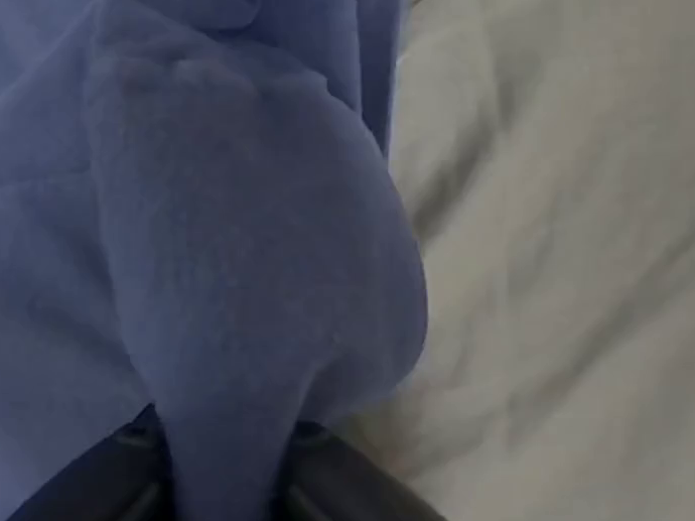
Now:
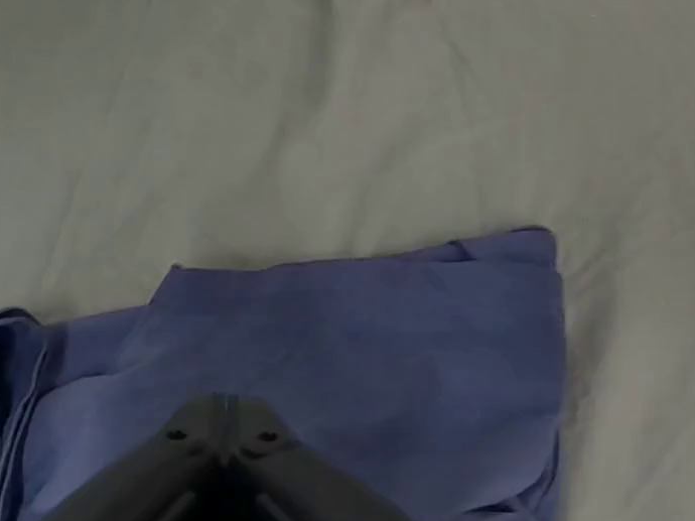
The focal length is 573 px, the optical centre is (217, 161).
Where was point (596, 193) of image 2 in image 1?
[694, 129]
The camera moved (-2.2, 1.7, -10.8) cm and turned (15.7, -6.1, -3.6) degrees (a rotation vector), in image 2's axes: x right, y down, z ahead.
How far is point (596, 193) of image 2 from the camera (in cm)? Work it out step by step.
In image 1: (694, 129)
Lens distortion: too large to triangulate
Estimated depth ≈ 21.0 cm
